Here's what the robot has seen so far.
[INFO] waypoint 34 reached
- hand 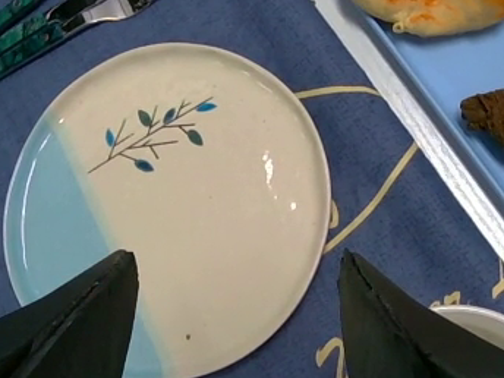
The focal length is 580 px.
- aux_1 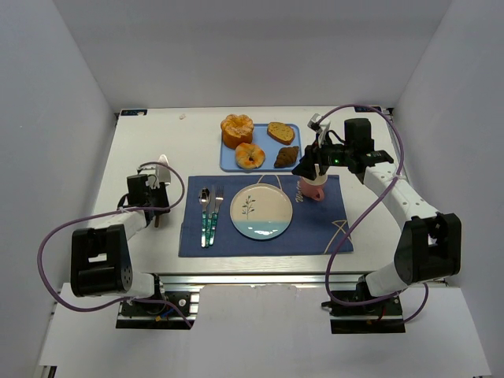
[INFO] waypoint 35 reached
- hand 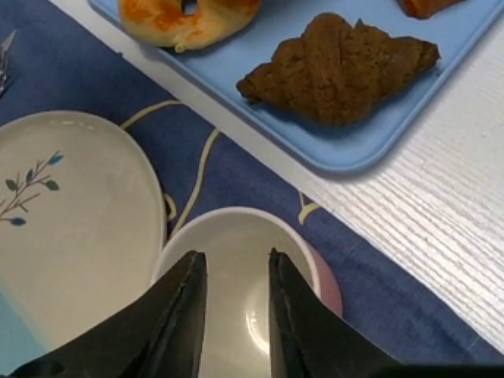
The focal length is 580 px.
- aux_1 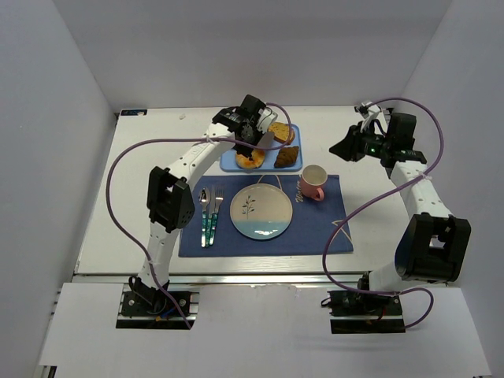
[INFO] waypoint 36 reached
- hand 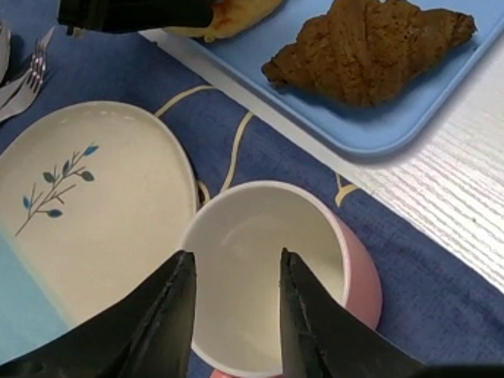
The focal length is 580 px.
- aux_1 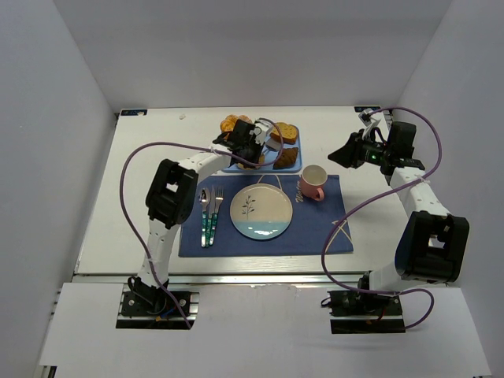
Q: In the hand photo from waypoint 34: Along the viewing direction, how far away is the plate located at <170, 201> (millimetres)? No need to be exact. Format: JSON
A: {"value_mm": 350}
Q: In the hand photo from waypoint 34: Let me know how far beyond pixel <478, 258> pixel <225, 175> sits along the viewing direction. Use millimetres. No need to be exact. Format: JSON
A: {"value_mm": 51}
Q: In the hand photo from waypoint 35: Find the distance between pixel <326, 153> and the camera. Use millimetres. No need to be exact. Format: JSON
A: {"value_mm": 366}
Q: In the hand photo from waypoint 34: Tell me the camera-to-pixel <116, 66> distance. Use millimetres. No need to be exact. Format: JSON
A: {"value_mm": 377}
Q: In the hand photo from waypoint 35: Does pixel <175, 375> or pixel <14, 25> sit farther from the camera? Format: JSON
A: {"value": "pixel <14, 25>"}
